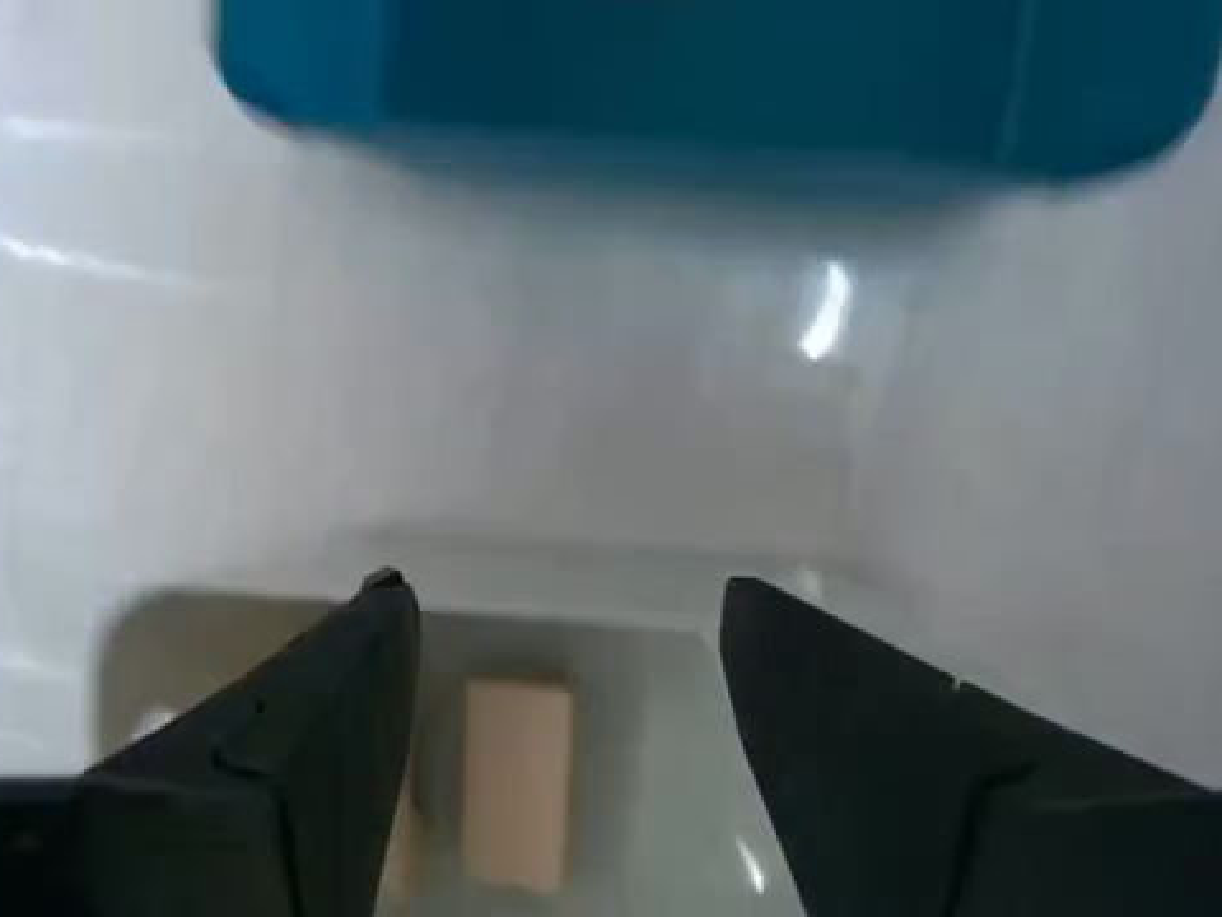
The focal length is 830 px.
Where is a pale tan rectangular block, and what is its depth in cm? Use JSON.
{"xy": [523, 711], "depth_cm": 23.2}
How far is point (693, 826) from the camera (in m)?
0.242
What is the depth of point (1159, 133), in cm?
14.6
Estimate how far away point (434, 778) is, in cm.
25.3
